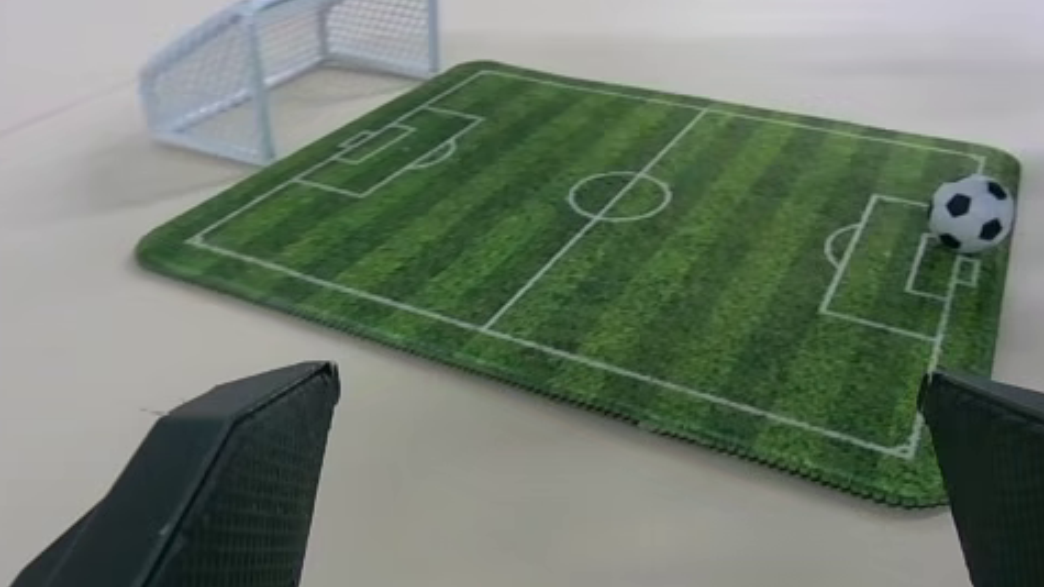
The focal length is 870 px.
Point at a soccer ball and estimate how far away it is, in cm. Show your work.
Pixel: (972, 209)
Edges: (972, 176), (972, 251)
Size in the image = 251 - 176 = 75 px
Real size ~ 2.1 cm
Distance = focal length * real size / size in the image = 870 * 2.1 / 75 = 24.4 cm
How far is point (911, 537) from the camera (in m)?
0.164
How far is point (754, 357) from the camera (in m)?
0.208
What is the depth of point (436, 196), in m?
0.281
